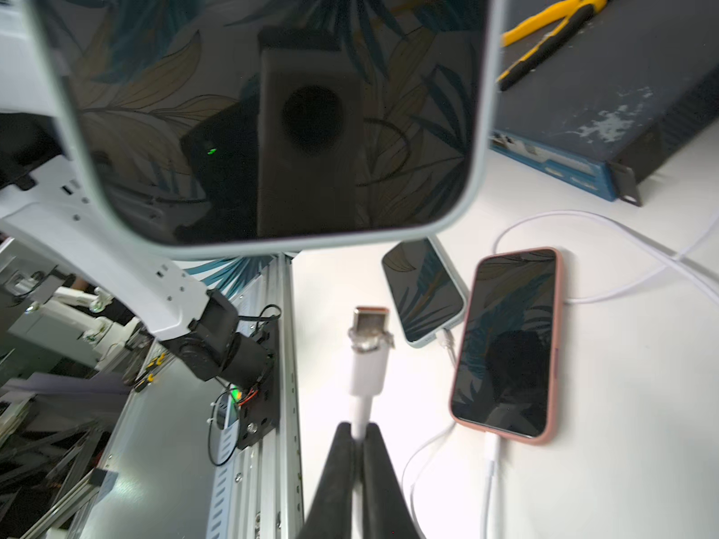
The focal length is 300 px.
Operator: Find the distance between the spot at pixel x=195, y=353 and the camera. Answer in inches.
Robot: about 14.5in
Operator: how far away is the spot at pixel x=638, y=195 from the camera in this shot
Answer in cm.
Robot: about 24.3cm
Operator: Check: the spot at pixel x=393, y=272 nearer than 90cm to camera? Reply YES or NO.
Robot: YES
